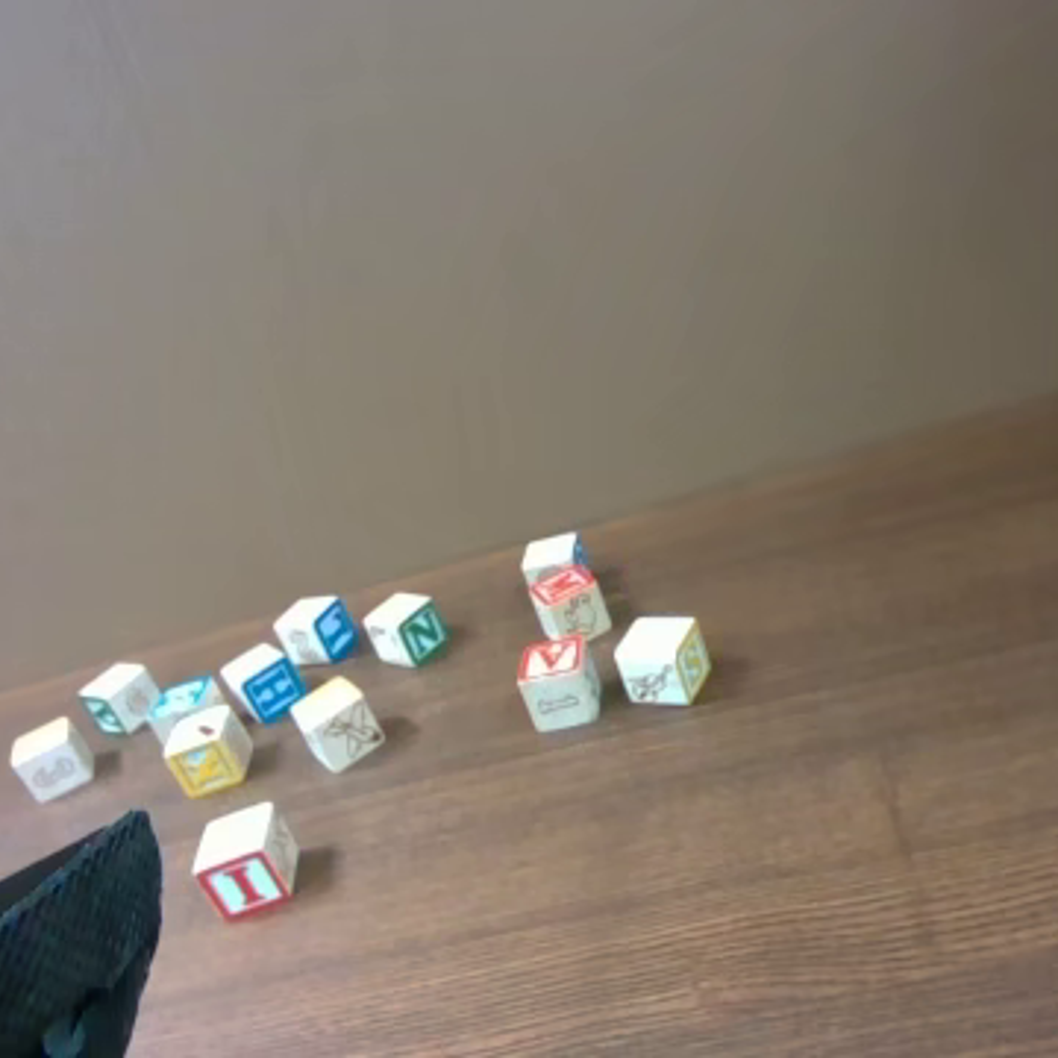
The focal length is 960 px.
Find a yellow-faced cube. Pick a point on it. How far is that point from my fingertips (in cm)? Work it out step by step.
Where the fingertips would meet: at (617, 876), depth ≈ 9.5 cm
Yellow-faced cube: at (207, 747), depth ≈ 47.7 cm
Forward = object depth - fingertip depth = 47.7 - 9.5 = 38.2 cm
Right of the fingertips ≈ -20.6 cm
Down from the fingertips ≈ 7.7 cm
Total distance = sqrt(forward^2 + right^2 + down^2) = sqrt(38.2^2 + (-20.6)^2 + 7.7^2) = 44.1 cm
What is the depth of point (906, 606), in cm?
45.3
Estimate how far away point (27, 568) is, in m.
0.65
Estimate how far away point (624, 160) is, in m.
0.55
